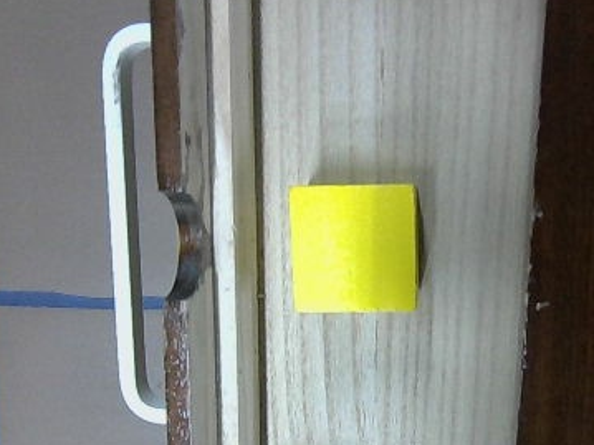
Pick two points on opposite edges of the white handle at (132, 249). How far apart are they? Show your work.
True size ≈ 15.8 cm
Edge pixels: (124, 29), (139, 416)
Size in the image = √((139 − 124)² + (416 − 29)²) = 387 px
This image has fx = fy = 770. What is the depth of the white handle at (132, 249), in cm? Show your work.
Depth = focal length × true size / size in the image = 770 × 15.8 / 387 = 31.4 cm
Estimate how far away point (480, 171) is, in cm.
33.9
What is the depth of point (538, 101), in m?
0.25
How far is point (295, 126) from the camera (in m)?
0.34
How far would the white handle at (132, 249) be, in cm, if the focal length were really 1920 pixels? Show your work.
Depth = focal length × true size / size in the image = 1920 × 15.8 / 387 = 78.4 cm
